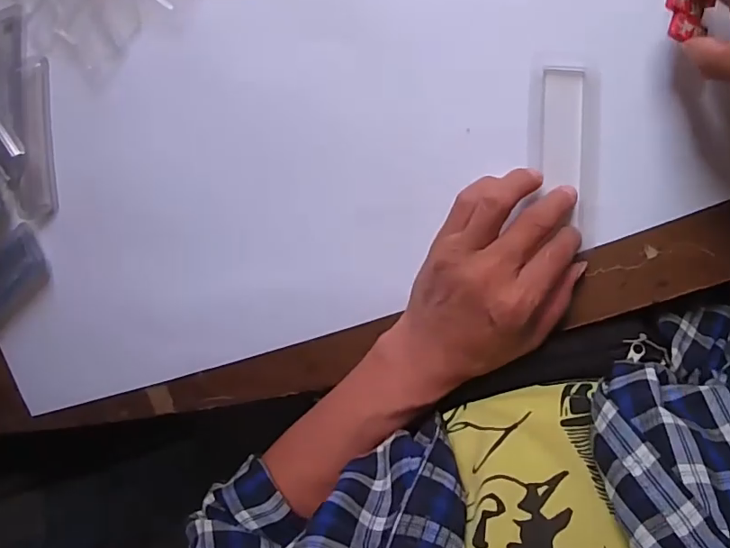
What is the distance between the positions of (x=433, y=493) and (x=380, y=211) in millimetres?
197

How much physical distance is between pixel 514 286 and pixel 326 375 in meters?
0.178

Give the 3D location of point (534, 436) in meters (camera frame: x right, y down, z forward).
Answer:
(0.088, 0.090, 0.284)

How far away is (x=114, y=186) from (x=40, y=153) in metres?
0.089

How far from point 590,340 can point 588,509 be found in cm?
16.5

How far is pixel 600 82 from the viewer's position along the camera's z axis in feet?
1.056

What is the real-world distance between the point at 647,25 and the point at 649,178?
105 mm

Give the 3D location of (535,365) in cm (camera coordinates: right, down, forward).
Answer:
(11.3, 6.3, 36.2)

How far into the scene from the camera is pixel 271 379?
0.431 meters

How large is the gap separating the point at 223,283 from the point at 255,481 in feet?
0.486

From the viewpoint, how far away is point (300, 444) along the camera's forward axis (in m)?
0.371

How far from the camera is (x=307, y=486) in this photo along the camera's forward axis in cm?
35.1

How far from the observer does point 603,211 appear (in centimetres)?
34.2

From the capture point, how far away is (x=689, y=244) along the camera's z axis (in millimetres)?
344

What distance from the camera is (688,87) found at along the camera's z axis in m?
0.309

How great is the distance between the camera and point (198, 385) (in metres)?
0.449

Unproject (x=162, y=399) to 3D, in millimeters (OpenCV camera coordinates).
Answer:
(-183, 112, 464)

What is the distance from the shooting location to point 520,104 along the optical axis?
34.0 cm
